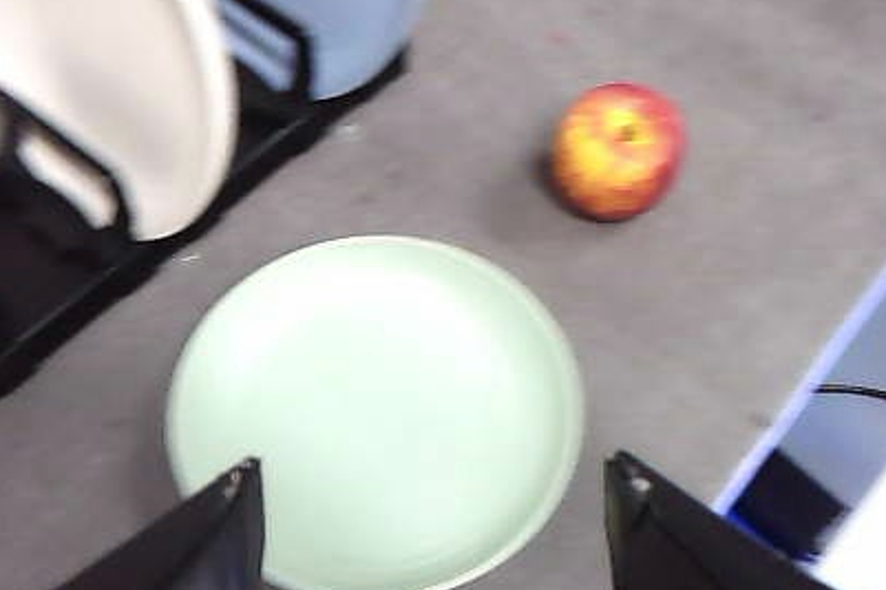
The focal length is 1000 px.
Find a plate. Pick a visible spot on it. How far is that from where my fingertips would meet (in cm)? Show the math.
Where the fingertips would meet: at (444, 527), depth ~ 12.3 cm
Plate: at (398, 383), depth ~ 52.2 cm
Ahead = object depth - fingertip depth = 52.2 - 12.3 = 39.9 cm
Right of the fingertips ~ -2.1 cm
Down from the fingertips ~ 2.1 cm
Total distance = sqrt(ahead**2 + right**2 + down**2) = sqrt(39.9**2 + (-2.1)**2 + 2.1**2) = 40.0 cm
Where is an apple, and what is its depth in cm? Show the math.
Pixel: (619, 142)
Edge pixels: (594, 218), (637, 88)
Size in the image = sqrt((637 - 594)**2 + (218 - 88)**2) = 137 px
True size ~ 7.7 cm
Depth = focal length * true size / size in the image = 1000 * 7.7 / 137 = 56.2 cm
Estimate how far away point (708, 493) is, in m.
0.497
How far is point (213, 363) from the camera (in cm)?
51.6
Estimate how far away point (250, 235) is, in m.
0.580
